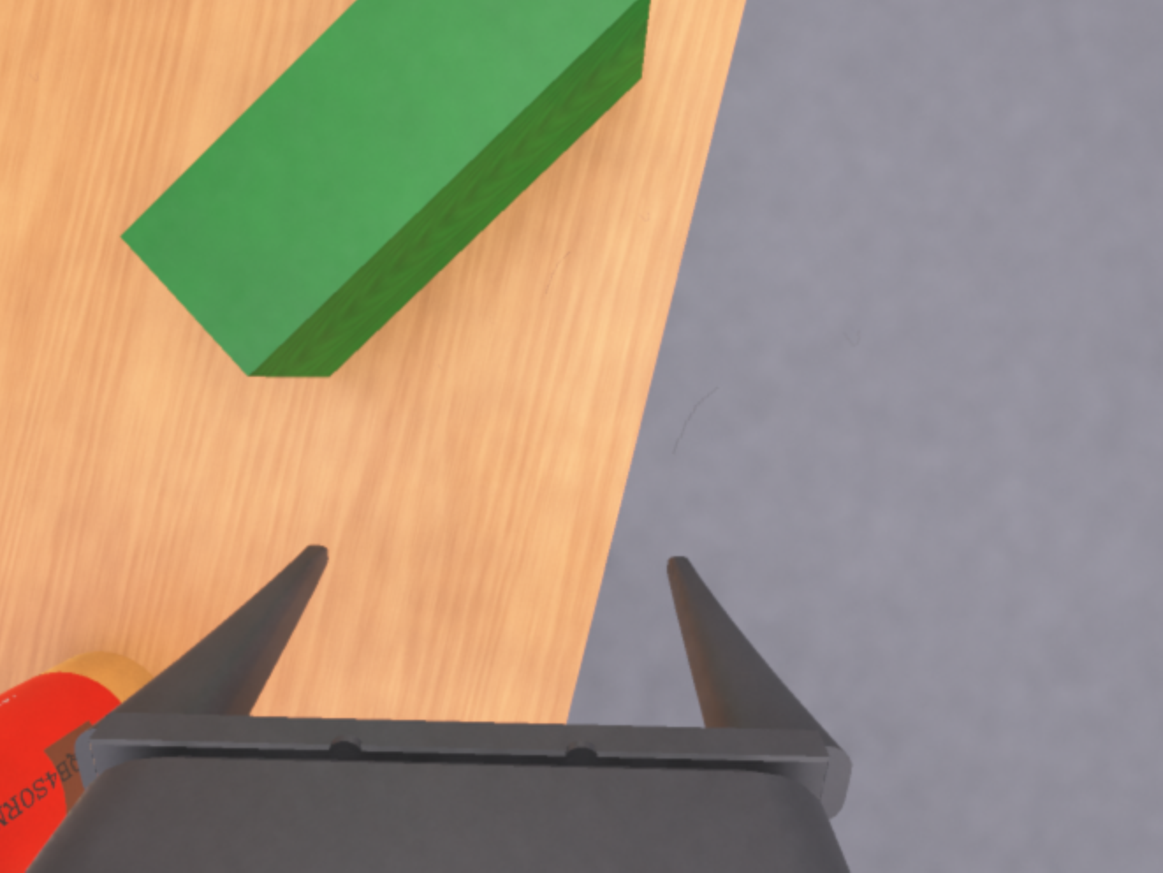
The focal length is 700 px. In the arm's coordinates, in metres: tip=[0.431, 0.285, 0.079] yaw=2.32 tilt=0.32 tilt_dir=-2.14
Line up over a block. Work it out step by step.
Block: pixel (396, 139)
Where the gripper would land: (515, 531)
Offset right in the image ≈ -0.023 m
Offset up in the image ≈ 0.095 m
Image right, in the arm's axes = (cos(yaw), sin(yaw)) = (cos(2.32), sin(2.32)) = (-0.681, 0.732)
Image up, in the arm's axes = (-sin(yaw), cos(yaw)) = (-0.732, -0.681)
Move = offset right × image right + offset up × image up = -0.023 × (-0.681, 0.732) + 0.095 × (-0.732, -0.681) = (-0.054, -0.082) m
Goal = tip + move = (0.431, 0.285) + (-0.054, -0.082) = (0.377, 0.203) m
Distance to move = √((-0.054)² + (-0.082)²) = 0.098 m
Lined up before moving (within 0.02 m)? 0.098 ≥ 0.02, so no
